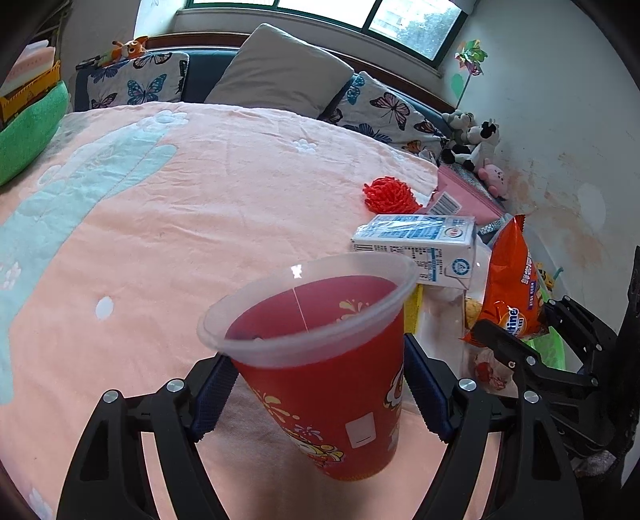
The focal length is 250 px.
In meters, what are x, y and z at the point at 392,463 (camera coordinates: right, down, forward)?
(0.058, 0.150, 0.145)

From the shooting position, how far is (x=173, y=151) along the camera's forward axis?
26.3cm

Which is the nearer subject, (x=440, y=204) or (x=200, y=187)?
(x=440, y=204)

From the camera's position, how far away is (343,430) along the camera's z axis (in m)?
0.085

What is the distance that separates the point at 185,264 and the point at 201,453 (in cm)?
14.9

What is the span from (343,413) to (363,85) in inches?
48.23

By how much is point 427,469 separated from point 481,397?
0.508ft

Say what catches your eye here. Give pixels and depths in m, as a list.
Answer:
- peach-blanketed bed (199,180): 0.247 m
- red cup (320,359): 0.073 m
- orange snack bag (510,288): 0.136 m
- milk carton (420,244): 0.182 m

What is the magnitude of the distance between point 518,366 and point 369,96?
117.3 centimetres

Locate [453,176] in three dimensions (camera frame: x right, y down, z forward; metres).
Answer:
(0.130, -0.093, 0.200)

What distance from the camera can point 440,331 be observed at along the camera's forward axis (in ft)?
0.765

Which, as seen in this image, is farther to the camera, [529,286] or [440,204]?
[440,204]

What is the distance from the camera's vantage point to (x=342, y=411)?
0.263ft

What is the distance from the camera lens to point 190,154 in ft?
0.880

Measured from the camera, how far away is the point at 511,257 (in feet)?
0.436

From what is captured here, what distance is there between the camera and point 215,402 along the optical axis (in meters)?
0.079

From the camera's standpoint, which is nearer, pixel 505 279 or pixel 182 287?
pixel 505 279

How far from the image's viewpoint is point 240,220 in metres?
0.230
